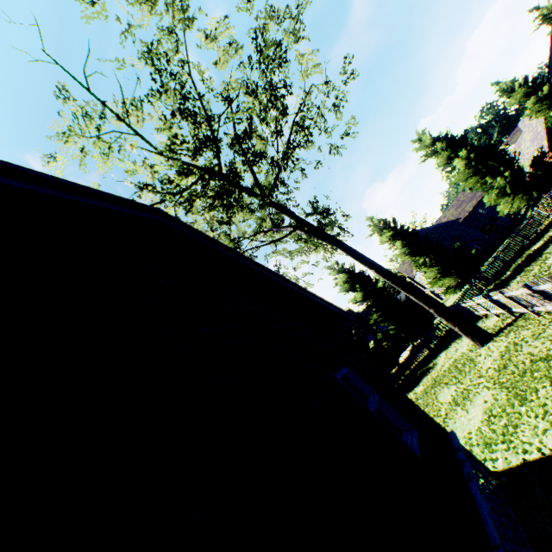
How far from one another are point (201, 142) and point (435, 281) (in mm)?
24190

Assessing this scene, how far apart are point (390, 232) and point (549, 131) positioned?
2951cm

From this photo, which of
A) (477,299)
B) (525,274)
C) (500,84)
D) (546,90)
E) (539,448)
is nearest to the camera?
(539,448)

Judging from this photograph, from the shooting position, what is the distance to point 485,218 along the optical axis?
53438 millimetres

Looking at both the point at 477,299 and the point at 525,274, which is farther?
the point at 525,274

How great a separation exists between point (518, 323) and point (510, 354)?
2.21m

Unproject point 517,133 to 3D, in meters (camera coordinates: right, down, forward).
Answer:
(51.85, -30.59, 59.16)

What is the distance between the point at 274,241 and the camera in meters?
17.0

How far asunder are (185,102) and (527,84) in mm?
31357

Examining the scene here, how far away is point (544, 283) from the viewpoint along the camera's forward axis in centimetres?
723

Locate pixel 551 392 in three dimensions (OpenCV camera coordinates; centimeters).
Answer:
(621, 263, 622)

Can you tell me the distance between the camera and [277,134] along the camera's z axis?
14.7 meters

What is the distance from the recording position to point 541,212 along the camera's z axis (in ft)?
71.5

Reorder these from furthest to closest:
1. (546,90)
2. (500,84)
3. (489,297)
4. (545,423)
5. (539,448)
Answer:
1. (500,84)
2. (546,90)
3. (489,297)
4. (545,423)
5. (539,448)

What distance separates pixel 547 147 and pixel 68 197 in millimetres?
52003

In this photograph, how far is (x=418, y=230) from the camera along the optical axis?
48.4m

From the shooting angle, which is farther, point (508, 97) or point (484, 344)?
point (508, 97)

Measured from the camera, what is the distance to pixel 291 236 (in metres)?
20.3

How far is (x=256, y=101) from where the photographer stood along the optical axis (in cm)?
1407

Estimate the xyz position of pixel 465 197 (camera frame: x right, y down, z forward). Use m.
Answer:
(39.76, -16.58, 57.97)

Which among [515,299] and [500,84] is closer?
[515,299]

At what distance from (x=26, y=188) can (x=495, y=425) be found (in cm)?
1020

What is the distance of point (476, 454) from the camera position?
686cm
